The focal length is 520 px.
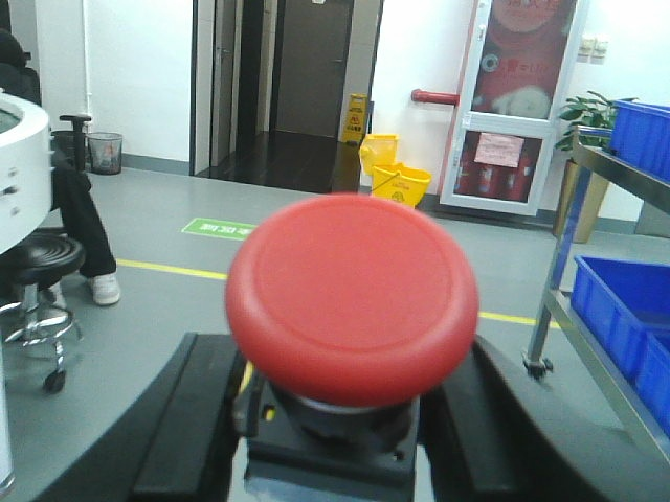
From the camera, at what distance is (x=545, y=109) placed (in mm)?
3575

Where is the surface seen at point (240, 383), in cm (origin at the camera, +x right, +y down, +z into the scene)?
(-1.7, 2.8, 9.6)

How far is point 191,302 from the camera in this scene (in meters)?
2.23

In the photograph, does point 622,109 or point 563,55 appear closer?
point 622,109

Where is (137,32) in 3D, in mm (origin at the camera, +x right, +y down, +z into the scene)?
(-1445, -1486, 3835)

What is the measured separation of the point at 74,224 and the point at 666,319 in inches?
86.26

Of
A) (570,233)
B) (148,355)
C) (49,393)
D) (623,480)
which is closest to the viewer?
(623,480)

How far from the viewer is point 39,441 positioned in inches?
56.25

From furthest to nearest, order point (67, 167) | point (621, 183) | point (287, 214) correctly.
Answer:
point (67, 167) → point (621, 183) → point (287, 214)

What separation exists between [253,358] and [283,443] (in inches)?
0.98

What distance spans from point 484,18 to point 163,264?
2.55m

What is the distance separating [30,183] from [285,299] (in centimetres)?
140.8

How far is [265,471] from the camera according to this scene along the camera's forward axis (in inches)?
3.59

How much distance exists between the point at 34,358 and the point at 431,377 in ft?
6.65

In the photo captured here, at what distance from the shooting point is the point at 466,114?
11.789 ft

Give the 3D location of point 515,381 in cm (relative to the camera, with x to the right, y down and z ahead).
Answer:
(3.1, 2.5, 8.9)

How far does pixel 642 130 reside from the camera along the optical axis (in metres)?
1.41

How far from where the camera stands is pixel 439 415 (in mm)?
92

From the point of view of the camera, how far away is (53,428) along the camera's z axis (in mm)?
1480

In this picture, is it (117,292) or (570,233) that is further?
(117,292)

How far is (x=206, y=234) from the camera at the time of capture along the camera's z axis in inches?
118.46

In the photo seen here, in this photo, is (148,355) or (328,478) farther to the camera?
(148,355)

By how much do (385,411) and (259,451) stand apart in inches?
0.93
